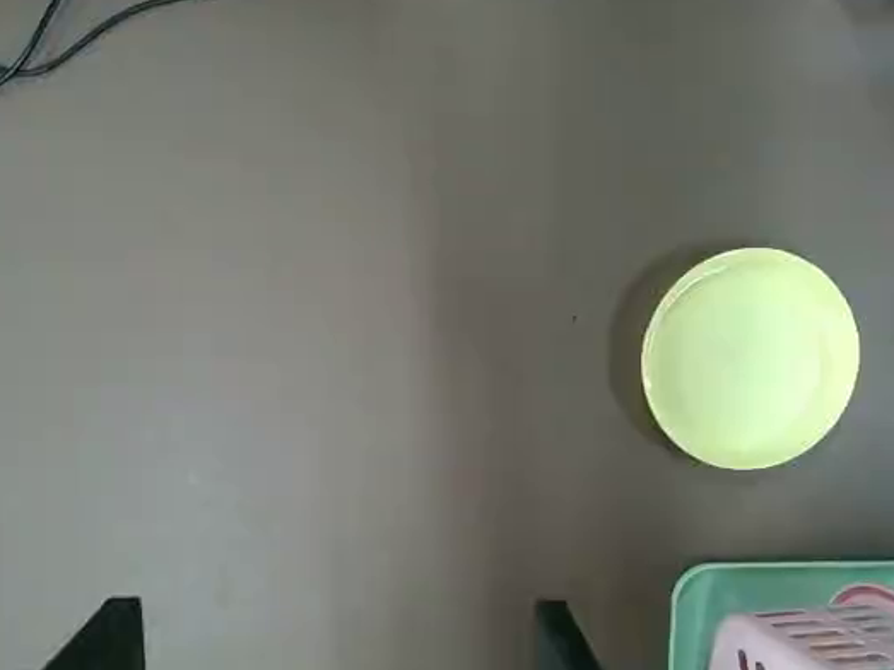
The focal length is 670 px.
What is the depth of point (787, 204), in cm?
55.9
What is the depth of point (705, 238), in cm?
56.0
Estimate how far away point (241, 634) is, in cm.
57.9
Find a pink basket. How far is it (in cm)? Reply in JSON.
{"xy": [836, 667], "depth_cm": 40.6}
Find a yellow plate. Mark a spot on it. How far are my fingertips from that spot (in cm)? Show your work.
Where the fingertips would meet: pixel (342, 610), depth ~ 15.6 cm
Yellow plate: pixel (752, 342), depth ~ 56.5 cm
Ahead = object depth - fingertip depth = 56.5 - 15.6 = 40.9 cm
Right of the fingertips ~ 33.0 cm
Down from the fingertips ~ -9.6 cm
Straight-line distance = sqrt(ahead**2 + right**2 + down**2) = sqrt(40.9**2 + 33.0**2 + (-9.6)**2) = 53.4 cm
